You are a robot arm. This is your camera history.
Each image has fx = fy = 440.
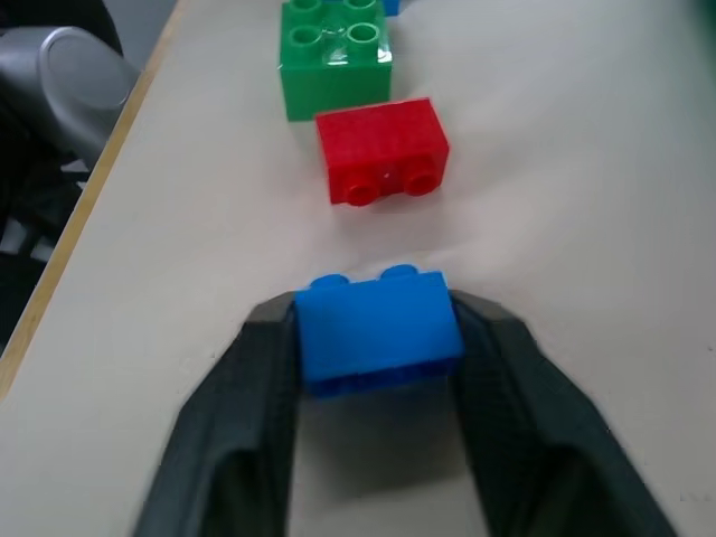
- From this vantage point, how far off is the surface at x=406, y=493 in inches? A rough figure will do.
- Around 3 inches.
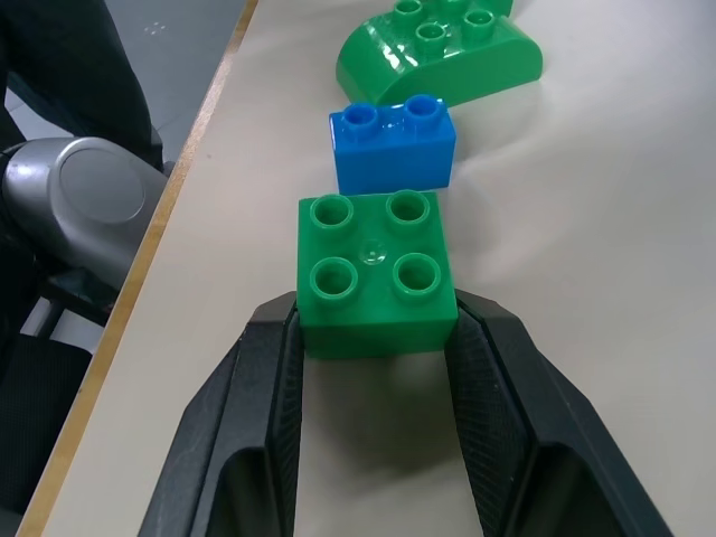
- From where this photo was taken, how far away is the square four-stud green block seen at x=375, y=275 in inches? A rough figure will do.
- Around 3 inches.
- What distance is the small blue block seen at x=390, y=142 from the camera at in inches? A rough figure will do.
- Around 4 inches.
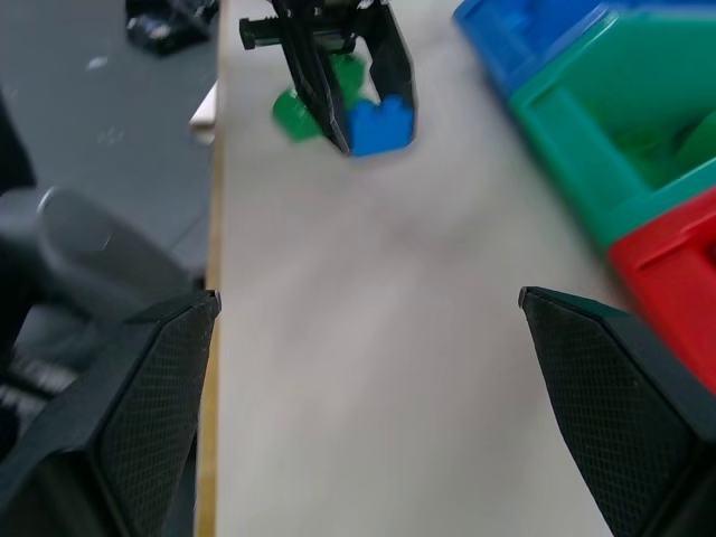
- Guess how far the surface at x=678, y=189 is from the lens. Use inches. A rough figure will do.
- Around 7 inches.
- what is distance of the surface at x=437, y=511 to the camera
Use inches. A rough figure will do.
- Around 6 inches.
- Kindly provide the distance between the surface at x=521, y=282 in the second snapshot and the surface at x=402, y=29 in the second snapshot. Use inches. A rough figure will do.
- Around 3 inches.
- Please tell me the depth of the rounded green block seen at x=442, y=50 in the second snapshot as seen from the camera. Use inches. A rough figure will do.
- Around 5 inches.
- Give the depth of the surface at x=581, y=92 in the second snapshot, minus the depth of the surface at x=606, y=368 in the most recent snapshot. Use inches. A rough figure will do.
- 3 inches.
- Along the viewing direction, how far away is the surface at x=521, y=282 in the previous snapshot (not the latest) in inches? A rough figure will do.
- Around 4 inches.
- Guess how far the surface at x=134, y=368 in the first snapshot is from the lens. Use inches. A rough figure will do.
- Around 4 inches.
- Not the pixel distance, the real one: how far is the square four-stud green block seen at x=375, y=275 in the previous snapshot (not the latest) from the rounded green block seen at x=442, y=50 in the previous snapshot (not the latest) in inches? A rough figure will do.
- Around 3 inches.
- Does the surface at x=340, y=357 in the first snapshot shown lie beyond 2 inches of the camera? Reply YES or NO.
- YES.
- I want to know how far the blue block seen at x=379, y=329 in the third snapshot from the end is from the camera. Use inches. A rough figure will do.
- Around 3 inches.
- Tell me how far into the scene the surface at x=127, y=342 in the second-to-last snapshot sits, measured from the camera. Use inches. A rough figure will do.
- Around 4 inches.
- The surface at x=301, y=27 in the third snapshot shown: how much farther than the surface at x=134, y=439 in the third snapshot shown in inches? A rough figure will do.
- Around 6 inches.
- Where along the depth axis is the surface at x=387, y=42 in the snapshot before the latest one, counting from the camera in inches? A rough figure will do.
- Around 5 inches.
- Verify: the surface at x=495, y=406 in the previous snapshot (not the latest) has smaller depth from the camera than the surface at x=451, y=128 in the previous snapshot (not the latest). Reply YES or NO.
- YES.
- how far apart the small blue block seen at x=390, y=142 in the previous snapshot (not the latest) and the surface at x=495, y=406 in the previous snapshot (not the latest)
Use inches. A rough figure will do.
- Around 3 inches.
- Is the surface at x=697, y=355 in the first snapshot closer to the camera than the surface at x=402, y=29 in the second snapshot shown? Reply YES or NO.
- YES.
